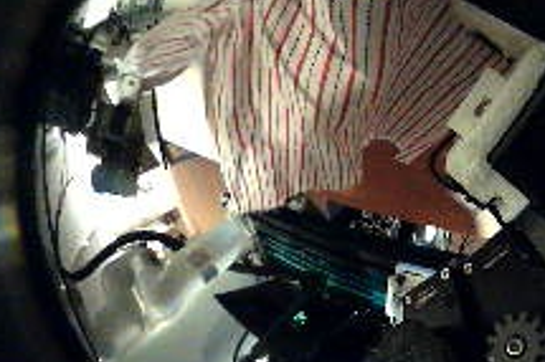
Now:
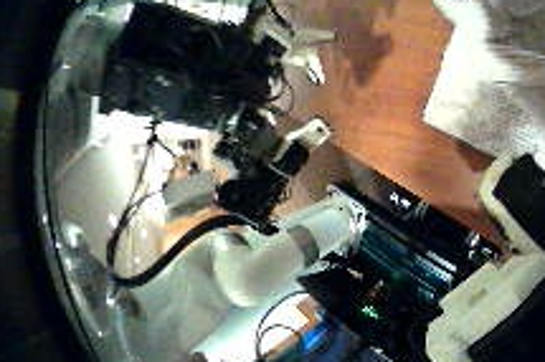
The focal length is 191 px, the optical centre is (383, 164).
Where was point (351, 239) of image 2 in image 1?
[250, 245]
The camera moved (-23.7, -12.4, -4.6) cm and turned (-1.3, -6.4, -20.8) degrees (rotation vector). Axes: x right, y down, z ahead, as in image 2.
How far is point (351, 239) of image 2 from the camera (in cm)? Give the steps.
Match in image 1: (250, 245)
Lens distortion: too large to triangulate
Depth by eye ≈ 47.3 cm
